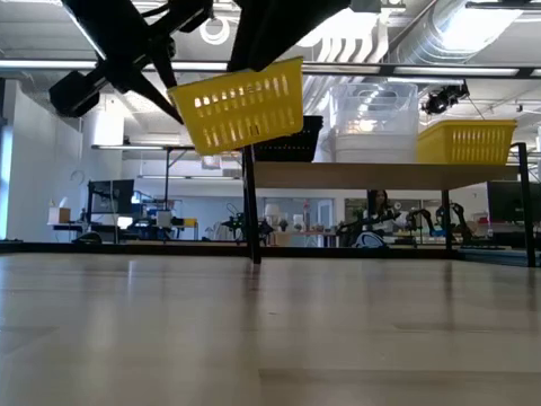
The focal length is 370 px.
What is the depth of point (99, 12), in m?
0.34
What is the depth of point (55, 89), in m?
0.35
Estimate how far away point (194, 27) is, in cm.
40.5
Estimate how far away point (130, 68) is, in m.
0.36
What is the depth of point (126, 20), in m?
0.35
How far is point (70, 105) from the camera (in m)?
0.35
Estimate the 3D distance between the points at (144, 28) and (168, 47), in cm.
3.3
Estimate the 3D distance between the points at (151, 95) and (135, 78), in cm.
2.2
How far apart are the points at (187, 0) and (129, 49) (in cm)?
7.3
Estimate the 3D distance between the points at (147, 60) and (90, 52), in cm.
6.4
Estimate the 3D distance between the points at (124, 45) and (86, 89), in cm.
6.4
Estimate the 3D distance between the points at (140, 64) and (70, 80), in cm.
11.9
